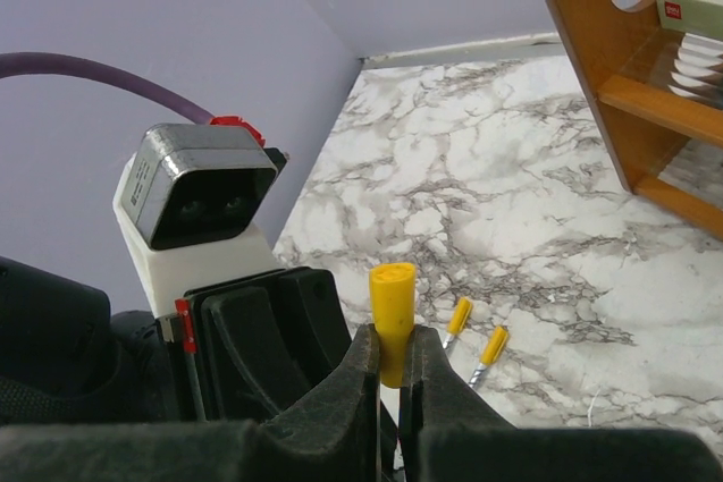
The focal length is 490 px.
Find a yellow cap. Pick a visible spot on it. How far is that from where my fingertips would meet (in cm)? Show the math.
Where the fingertips would meet: at (400, 336), depth ≈ 14.9 cm
Yellow cap: at (391, 277), depth ≈ 12.9 cm
Ahead = object depth - fingertip depth = 12.9 - 14.9 = -2.0 cm
Right of the fingertips ≈ -0.2 cm
Down from the fingertips ≈ -1.8 cm
Total distance = √(ahead² + right² + down²) = √((-2.0)² + (-0.2)² + (-1.8)²) = 2.7 cm
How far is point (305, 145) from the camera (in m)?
0.832
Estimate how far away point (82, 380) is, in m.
0.208
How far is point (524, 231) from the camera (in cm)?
53.5
